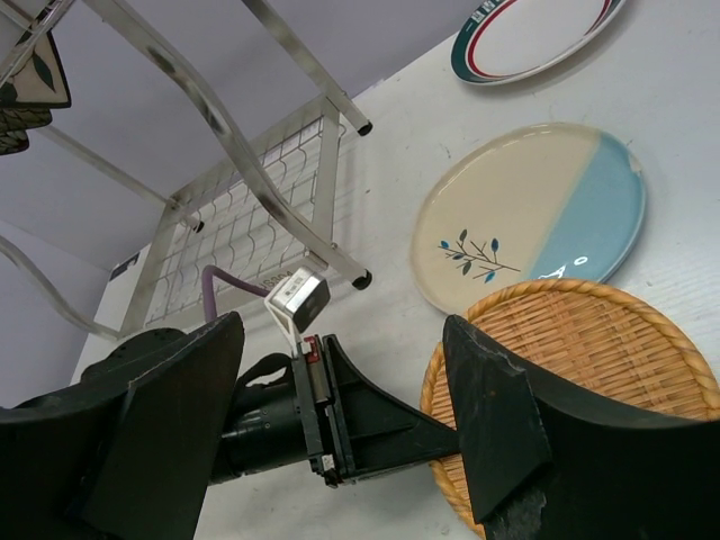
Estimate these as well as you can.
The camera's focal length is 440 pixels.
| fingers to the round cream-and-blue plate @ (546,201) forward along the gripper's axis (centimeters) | 21 |
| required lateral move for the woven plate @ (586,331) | right |
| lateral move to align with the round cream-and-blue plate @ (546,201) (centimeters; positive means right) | 16 |
